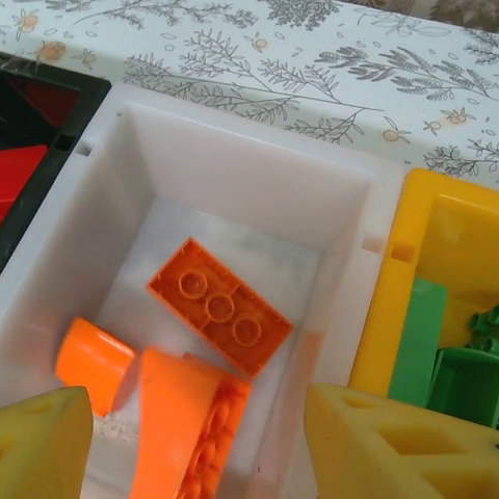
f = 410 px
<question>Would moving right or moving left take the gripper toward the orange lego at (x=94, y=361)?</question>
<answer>Left</answer>
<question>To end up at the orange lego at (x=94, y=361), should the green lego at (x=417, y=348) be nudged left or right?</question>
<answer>Left</answer>
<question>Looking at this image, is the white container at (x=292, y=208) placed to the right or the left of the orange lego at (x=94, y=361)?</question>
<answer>Right</answer>
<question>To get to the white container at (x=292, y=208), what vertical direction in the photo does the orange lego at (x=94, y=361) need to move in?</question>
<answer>Up</answer>
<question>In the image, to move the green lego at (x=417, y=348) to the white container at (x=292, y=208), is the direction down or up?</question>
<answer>Up</answer>
